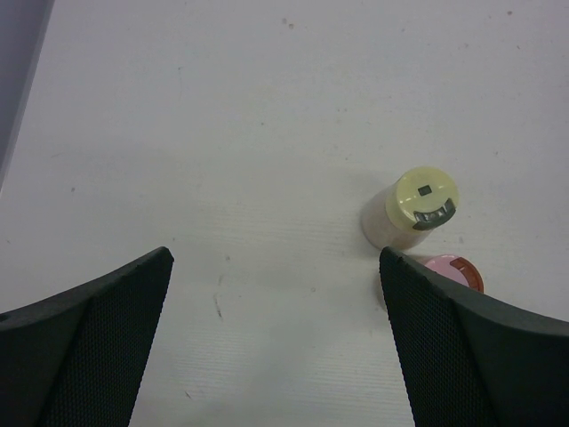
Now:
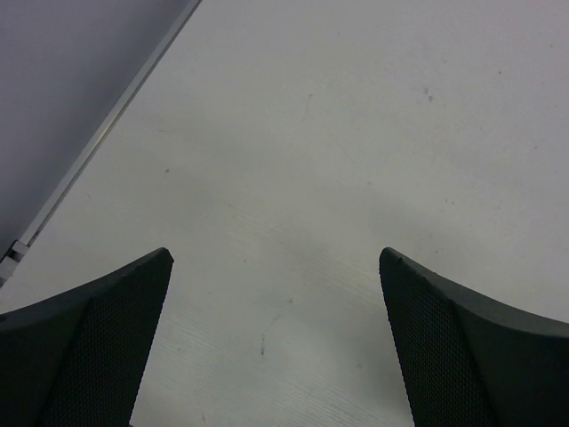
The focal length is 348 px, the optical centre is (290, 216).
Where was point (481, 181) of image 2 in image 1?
[365, 81]
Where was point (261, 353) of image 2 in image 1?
[219, 315]
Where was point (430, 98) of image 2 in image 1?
[291, 26]
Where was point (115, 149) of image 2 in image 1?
[18, 189]
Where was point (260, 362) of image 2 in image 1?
[220, 324]
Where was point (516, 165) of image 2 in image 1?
[392, 54]
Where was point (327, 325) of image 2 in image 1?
[270, 265]
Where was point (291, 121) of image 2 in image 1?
[170, 98]
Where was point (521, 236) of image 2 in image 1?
[419, 114]
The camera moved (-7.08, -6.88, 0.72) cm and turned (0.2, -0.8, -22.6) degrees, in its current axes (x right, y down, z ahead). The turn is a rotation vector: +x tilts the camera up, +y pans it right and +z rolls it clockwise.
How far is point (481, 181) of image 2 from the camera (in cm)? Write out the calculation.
Match in image 1: (365, 81)
Lens distortion: small
Without the rotation = (365, 81) rotated by (-0.2, 0.8, 22.6) degrees = (416, 122)
Disparity in x = 416 - 481 = -65 px
Pixels from centre = 416 - 290 = 126 px
Depth = (focal length * move right - pixels from centre * move ahead) / disparity = (348 * (-7.08) - 126 * 0.72) / (-65) = (-2463.84 - 90.72) / (-65) = -2554.56 / (-65) = 39.3 cm
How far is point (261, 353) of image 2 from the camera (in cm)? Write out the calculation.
Match in image 1: (219, 315)
Lens distortion: small
Without the rotation = (219, 315) rotated by (-0.2, 0.8, 22.6) degrees = (191, 282)
Disparity in y = 282 - 353 = -71 px
Pixels from centre = 282 - 216 = 66 px
Depth = (focal length * move down - pixels from centre * move ahead) / disparity = (348 * (-6.88) - 66 * 0.72) / (-71) = (-2394.24 - 47.52) / (-71) = -2441.76 / (-71) = 34.4 cm
